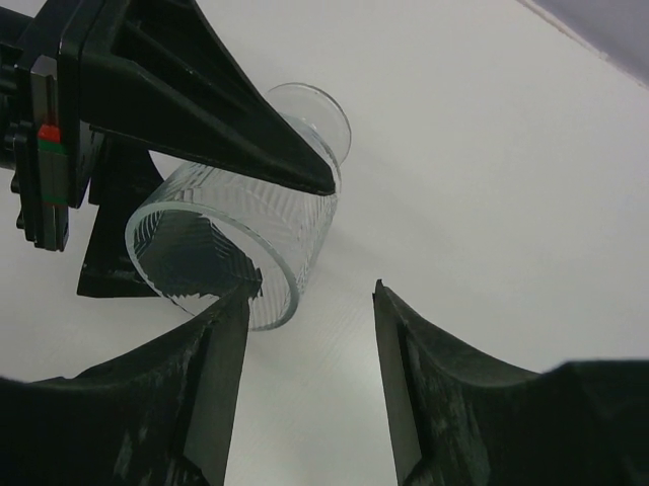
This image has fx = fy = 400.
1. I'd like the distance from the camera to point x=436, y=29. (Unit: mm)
~422 mm
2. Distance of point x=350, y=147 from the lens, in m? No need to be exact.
~0.38 m
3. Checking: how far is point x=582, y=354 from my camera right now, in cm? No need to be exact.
~37 cm
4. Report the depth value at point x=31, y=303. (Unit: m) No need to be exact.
~0.33 m
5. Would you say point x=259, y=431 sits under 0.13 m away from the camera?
No
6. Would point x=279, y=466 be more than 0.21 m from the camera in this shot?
Yes
